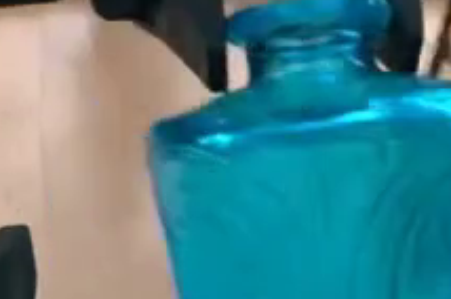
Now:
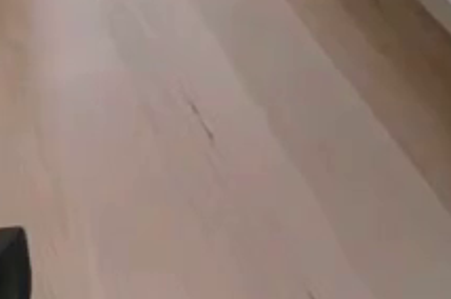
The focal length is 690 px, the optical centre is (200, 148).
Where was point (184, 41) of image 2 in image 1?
hidden
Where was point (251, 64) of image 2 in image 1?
hidden
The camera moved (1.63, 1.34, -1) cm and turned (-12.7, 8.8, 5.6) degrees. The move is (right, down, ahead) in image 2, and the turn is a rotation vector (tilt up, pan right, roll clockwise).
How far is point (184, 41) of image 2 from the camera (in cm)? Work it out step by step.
In image 1: hidden, so can't triangulate
Estimated depth ≈ 32.0 cm
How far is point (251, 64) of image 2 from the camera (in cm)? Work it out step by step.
In image 1: hidden, so can't triangulate
Estimated depth ≈ 31.3 cm
